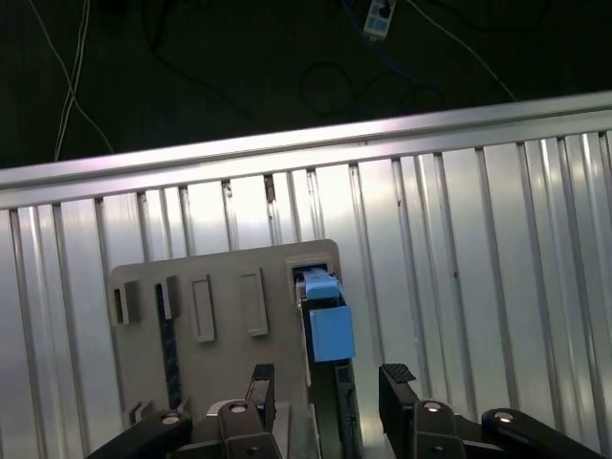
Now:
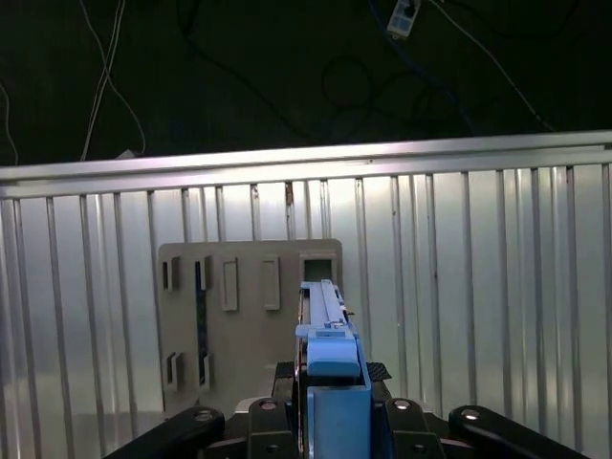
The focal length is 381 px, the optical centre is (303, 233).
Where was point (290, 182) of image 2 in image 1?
[269, 174]
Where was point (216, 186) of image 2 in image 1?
[180, 187]
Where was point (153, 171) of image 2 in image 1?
[101, 174]
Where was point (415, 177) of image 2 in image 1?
[421, 158]
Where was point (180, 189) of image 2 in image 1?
[135, 193]
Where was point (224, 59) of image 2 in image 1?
[196, 73]
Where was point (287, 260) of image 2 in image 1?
[271, 271]
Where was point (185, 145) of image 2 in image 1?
hidden
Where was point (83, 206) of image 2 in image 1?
[14, 223]
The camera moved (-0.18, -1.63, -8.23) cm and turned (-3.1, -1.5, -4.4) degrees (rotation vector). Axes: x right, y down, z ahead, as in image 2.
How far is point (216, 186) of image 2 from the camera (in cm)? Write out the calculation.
In image 1: (180, 187)
Lens distortion: small
Corrected for the turn = (180, 187) rotated by (3.1, 1.5, 4.4) degrees = (195, 157)
Shift in y = 157 - 186 = -29 px
Pixels from centre = 157 - 233 = -76 px
Depth = (focal length · move down - pixels from centre · move ahead) / shift = (381 · (-1.63) - (-76) · (-8.23)) / (-29) = (-621.03 - 625.48) / (-29) = -1246.51 / (-29) = 43.0 cm
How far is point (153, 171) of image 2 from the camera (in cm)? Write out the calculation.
In image 1: (101, 174)
Lens distortion: small
Corrected for the turn = (101, 174) rotated by (3.1, 1.5, 4.4) degrees = (117, 139)
Shift in x = 117 - 153 = -36 px
Pixels from centre = 117 - 303 = -186 px
Depth = (focal length · move right - pixels from centre · move ahead) / shift = (381 · (-0.18) - (-186) · (-8.23)) / (-36) = (-68.58 - 1530.78) / (-36) = -1599.36 / (-36) = 44.4 cm
